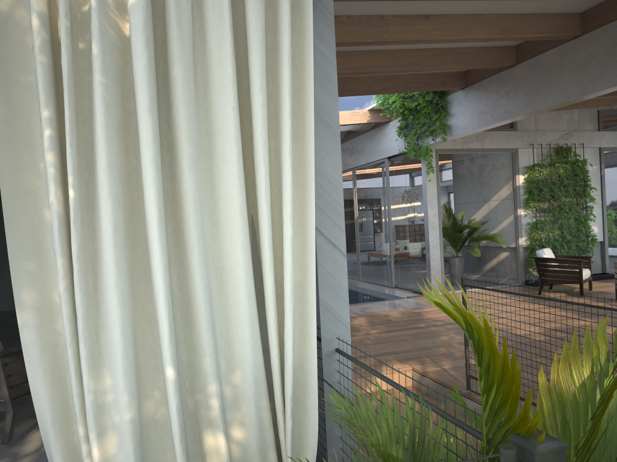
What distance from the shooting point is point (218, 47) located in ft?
6.67

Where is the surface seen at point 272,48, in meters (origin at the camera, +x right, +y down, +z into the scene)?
(-0.15, -0.74, 2.17)

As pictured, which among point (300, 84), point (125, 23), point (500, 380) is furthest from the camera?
point (300, 84)

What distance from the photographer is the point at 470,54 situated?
7025 millimetres

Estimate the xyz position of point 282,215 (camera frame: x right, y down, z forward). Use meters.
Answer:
(-0.10, -0.06, 2.13)

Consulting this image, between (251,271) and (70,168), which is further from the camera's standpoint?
(251,271)

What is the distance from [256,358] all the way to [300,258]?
17.3 inches

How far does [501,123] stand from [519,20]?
2.02 meters

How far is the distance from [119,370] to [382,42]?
4597 millimetres

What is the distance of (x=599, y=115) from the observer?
427 inches

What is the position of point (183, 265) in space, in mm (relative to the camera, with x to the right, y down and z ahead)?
(-470, 130, 2010)

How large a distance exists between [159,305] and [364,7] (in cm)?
423

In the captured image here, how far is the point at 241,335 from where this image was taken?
2074mm

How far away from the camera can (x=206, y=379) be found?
1985 millimetres

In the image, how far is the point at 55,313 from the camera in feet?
6.44

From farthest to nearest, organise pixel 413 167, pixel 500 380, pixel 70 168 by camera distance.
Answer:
1. pixel 413 167
2. pixel 70 168
3. pixel 500 380

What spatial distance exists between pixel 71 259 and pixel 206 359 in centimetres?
61

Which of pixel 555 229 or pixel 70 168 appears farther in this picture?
pixel 555 229

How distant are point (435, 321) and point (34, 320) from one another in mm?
6014

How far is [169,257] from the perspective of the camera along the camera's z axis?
2024 millimetres

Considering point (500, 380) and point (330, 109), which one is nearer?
point (500, 380)

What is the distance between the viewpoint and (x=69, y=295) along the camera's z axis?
1859mm

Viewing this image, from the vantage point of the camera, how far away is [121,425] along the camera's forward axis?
1.81m
